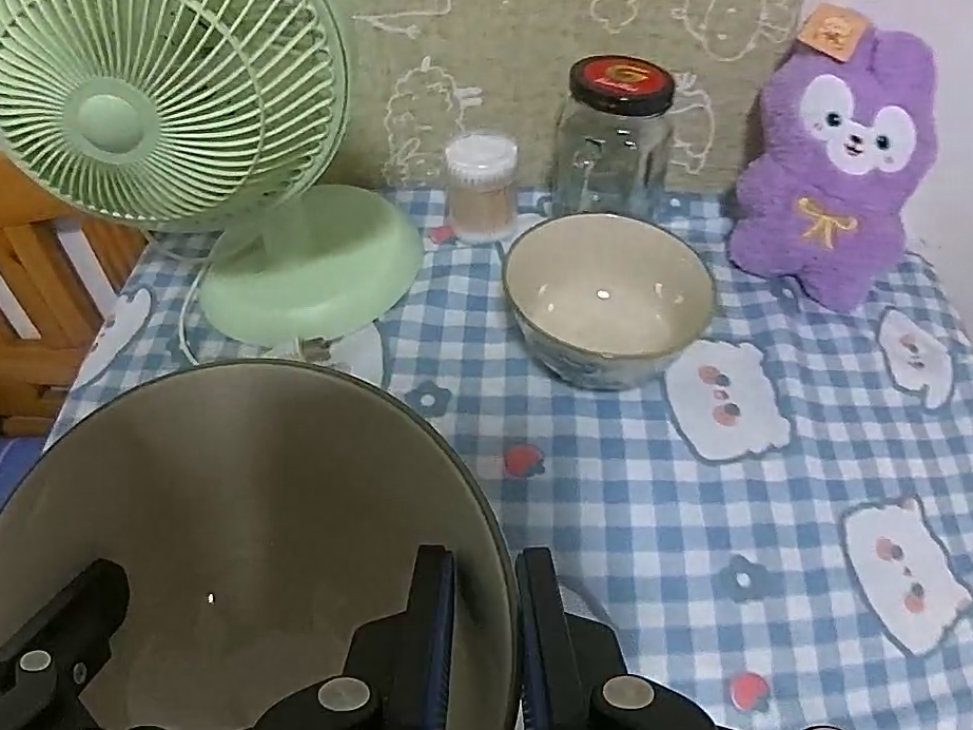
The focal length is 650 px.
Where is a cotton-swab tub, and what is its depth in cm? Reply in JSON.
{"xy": [481, 185], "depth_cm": 44.2}
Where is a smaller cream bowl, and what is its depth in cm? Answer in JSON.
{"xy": [606, 302], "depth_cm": 41.1}
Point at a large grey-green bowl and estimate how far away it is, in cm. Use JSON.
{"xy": [232, 502], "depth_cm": 15.4}
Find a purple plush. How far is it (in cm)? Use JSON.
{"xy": [832, 165], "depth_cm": 38.0}
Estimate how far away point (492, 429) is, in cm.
38.8
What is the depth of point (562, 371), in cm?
36.6
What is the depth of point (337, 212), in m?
0.485
